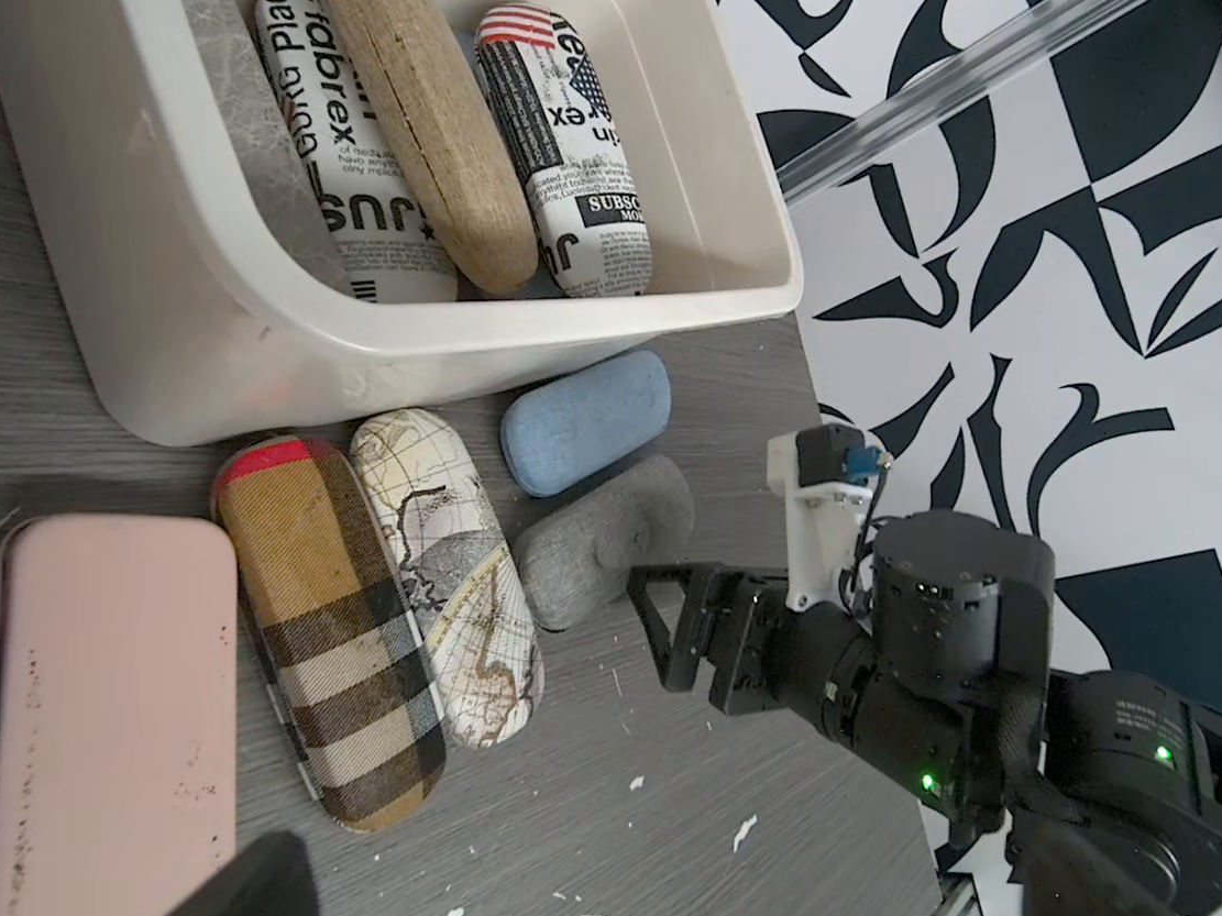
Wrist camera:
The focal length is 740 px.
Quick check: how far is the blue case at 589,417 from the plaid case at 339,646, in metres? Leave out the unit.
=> 0.199
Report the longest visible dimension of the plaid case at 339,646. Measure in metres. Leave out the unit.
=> 0.157
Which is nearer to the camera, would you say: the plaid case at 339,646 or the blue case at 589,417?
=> plaid case
